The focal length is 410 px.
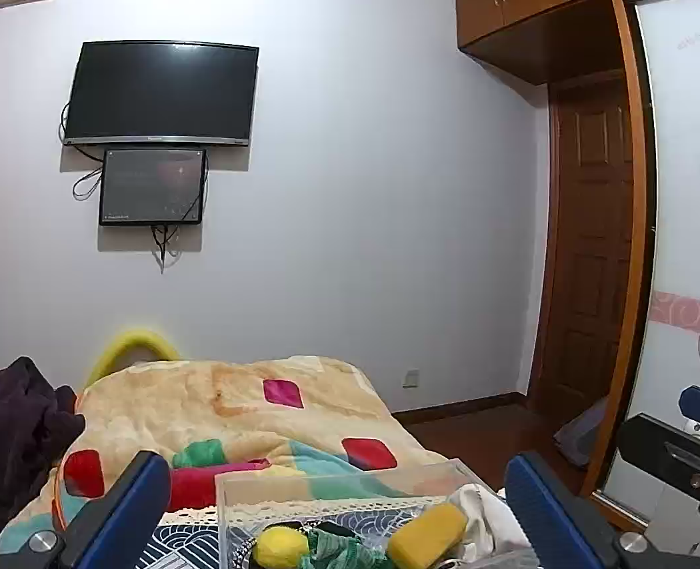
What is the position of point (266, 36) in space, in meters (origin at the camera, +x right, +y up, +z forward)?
(-0.346, 1.085, 1.515)

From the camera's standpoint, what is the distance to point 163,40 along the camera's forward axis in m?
1.278

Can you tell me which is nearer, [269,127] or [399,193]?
[269,127]

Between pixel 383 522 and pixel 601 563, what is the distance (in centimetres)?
39.1

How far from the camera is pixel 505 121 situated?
6.967 ft

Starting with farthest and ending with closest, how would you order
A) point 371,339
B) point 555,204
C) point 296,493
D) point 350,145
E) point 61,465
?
point 555,204 > point 371,339 > point 350,145 > point 61,465 > point 296,493

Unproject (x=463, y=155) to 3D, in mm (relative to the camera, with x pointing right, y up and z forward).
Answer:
(587, 681, 2013)

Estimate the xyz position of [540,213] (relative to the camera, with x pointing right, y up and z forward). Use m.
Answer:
(1.144, 0.458, 2.276)

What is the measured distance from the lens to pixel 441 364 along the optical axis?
83.10 inches

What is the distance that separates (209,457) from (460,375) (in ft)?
5.942

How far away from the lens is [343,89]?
5.552ft

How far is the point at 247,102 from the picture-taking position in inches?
57.64

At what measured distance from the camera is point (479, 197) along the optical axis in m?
2.090

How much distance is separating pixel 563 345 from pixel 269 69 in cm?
204.8

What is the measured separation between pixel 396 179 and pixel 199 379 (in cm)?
135.1

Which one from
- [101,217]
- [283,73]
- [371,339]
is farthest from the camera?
[371,339]

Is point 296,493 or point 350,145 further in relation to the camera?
point 350,145

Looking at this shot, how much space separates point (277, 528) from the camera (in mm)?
289

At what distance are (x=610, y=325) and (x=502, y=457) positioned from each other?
2.885 ft

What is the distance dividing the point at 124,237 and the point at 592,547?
1.619 metres

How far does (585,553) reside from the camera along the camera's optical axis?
0.197 ft

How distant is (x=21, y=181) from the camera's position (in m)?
1.163

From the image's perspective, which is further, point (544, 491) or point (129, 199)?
point (129, 199)
